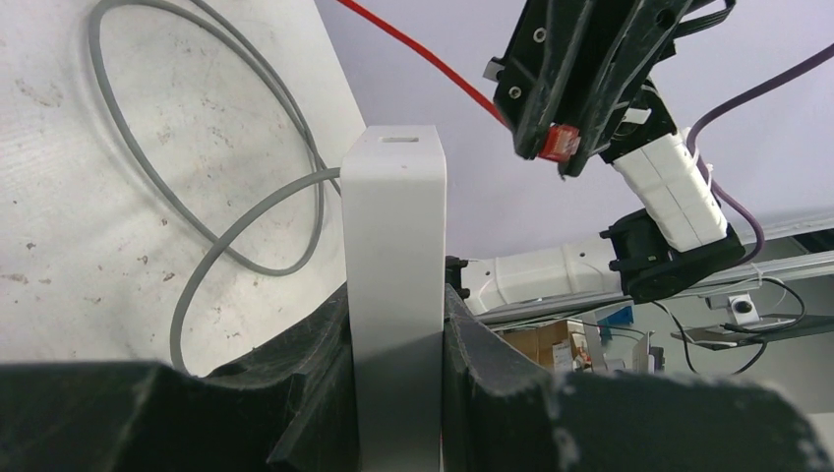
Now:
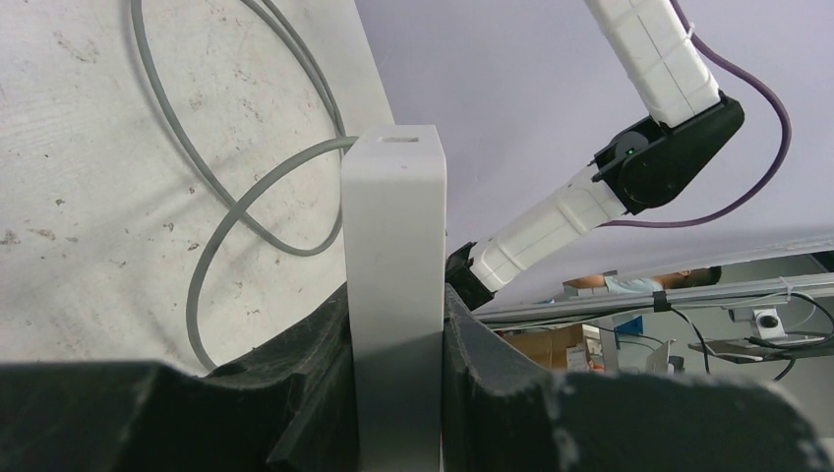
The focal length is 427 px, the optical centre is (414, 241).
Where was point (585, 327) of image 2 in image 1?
[570, 323]
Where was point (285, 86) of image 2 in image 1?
[254, 110]
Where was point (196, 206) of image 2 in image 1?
[169, 237]
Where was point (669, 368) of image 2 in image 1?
[649, 359]
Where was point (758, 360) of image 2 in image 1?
[733, 346]
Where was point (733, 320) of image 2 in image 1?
[709, 307]
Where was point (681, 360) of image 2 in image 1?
[660, 350]
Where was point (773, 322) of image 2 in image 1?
[747, 307]
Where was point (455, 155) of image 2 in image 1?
hidden
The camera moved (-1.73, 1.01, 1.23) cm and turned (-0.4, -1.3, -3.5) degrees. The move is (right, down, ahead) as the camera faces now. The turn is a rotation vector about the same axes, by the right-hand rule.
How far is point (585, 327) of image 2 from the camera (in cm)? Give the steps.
Same point in image 1: (570, 323)
Lens distortion: small
With the camera's turn undone = (570, 323) rotated by (0.4, 1.3, 3.5) degrees = (576, 330)
Parallax in x = 576 − 585 = -9 px, too small to triangulate
Depth by eye ≈ 94.4 cm
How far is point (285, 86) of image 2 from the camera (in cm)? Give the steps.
Same point in image 1: (254, 110)
Lens distortion: small
With the camera's turn undone = (254, 110) rotated by (0.4, 1.3, 3.5) degrees = (273, 99)
Parallax in y = 99 − 86 = 13 px
Pixels from centre = 99 − 241 = -142 px
Depth = (focal length × move down − pixels from centre × move ahead) ÷ parallax = (427 × 1.01 − (-142) × 1.23) ÷ 13 = (431.27 − (-174.66)) ÷ 13 = 605.93 ÷ 13 = 46.6 cm
